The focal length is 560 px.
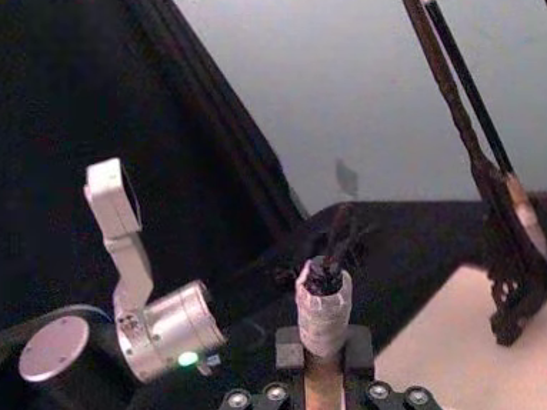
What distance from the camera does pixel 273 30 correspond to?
0.846m

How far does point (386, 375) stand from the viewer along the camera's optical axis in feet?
1.649

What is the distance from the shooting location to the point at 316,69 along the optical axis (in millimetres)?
824

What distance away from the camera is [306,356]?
5.93 inches

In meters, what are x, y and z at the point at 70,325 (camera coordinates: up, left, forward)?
(-0.094, 0.160, 0.458)

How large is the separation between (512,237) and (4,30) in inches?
32.80

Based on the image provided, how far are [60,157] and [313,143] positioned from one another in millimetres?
418

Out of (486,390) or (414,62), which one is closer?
(486,390)

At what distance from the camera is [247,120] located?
1.070 metres

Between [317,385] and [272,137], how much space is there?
0.921 metres

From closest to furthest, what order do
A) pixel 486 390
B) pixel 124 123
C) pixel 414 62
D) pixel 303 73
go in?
pixel 486 390 → pixel 414 62 → pixel 303 73 → pixel 124 123

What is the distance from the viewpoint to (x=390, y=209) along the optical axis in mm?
841

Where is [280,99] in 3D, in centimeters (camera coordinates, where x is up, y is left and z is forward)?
(18.2, -1.3, 95.3)

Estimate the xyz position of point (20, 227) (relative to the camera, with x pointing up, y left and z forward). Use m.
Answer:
(-0.034, 0.392, 0.892)

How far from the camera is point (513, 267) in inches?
17.86

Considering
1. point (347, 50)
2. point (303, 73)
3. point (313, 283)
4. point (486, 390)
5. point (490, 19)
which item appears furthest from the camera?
point (303, 73)

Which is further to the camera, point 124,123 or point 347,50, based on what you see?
point 124,123

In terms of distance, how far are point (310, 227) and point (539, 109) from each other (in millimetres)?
491

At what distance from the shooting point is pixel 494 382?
1.391 ft

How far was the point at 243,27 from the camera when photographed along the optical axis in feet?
2.994

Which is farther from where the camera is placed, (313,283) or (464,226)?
(464,226)

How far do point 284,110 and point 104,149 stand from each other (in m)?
0.315

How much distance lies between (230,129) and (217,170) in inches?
3.24
